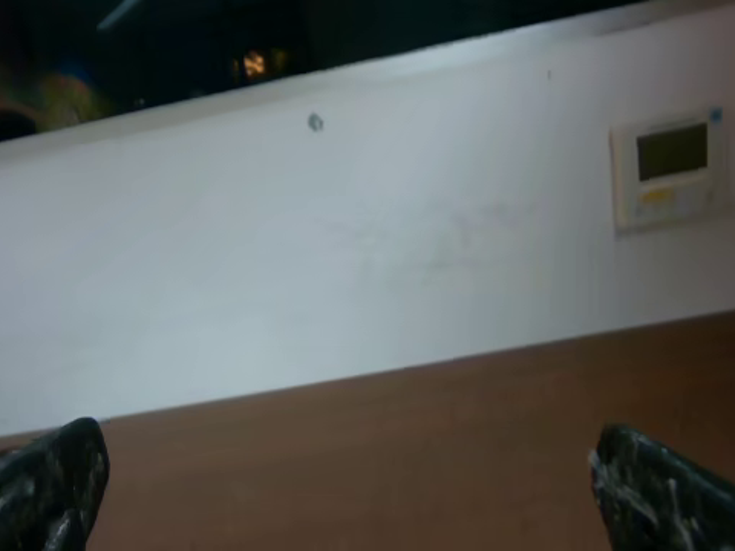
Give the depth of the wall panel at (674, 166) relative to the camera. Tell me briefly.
That's 60.2 cm.

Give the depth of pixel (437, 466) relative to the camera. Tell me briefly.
That's 47.8 cm.

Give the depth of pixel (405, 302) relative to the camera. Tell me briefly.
That's 65.1 cm.

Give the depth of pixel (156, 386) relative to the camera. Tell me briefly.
That's 67.4 cm.

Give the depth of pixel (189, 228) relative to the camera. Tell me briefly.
That's 61.6 cm.

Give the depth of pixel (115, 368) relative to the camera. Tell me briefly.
That's 66.5 cm.

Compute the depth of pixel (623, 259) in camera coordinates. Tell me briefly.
Estimated at 64.3 cm.

